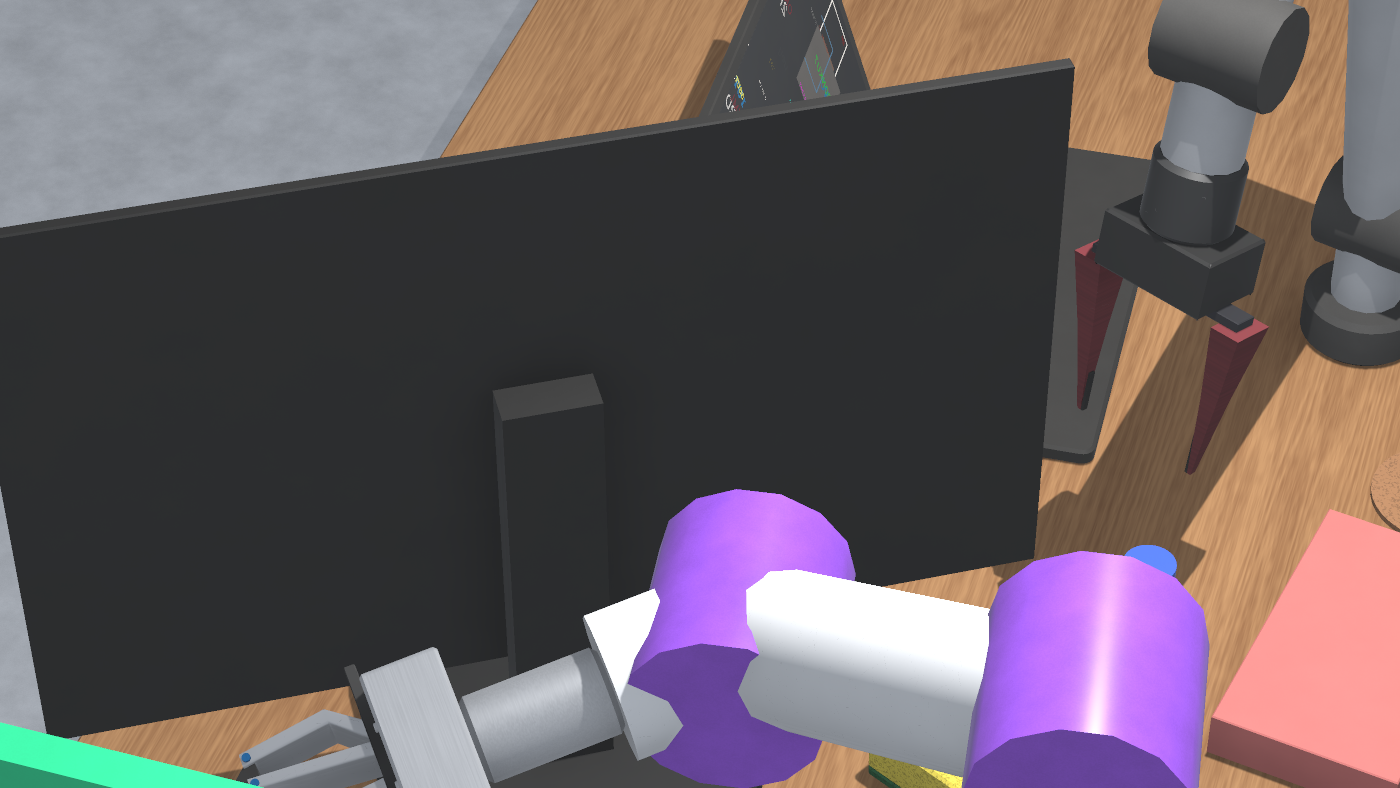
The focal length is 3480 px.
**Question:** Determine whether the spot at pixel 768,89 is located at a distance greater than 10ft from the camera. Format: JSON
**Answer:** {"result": false}

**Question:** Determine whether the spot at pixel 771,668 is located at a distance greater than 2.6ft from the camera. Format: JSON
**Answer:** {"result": true}

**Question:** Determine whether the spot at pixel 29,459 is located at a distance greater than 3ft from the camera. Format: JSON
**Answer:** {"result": true}

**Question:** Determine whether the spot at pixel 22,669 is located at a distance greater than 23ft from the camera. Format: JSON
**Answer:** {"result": false}

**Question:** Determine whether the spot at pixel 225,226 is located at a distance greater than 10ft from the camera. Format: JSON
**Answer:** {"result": false}

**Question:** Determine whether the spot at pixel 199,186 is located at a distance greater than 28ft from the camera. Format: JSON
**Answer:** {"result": false}

